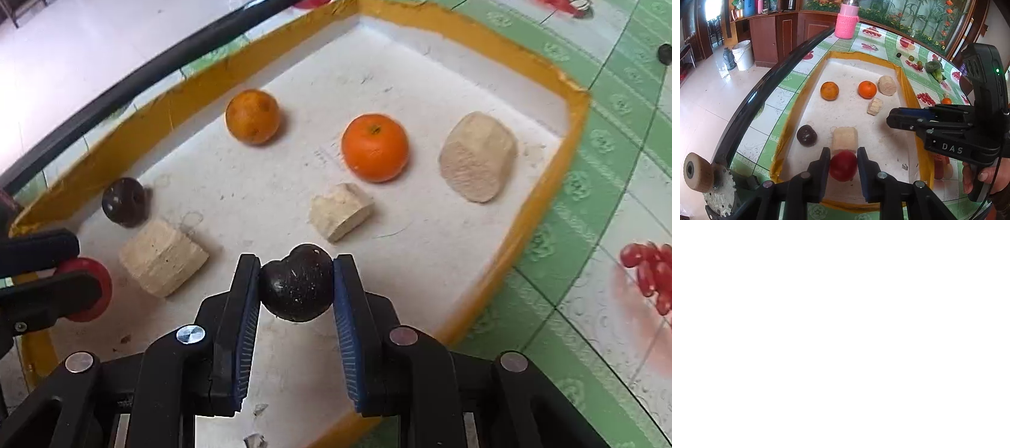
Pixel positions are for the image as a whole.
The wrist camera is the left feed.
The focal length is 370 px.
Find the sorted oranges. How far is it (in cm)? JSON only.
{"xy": [375, 148], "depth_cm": 17.6}
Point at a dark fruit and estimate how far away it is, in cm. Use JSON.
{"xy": [297, 290], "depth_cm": 11.2}
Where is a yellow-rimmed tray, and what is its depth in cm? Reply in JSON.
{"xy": [573, 124], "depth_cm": 15.1}
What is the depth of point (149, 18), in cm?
197.5
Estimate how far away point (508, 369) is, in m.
0.060
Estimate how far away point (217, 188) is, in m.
0.209
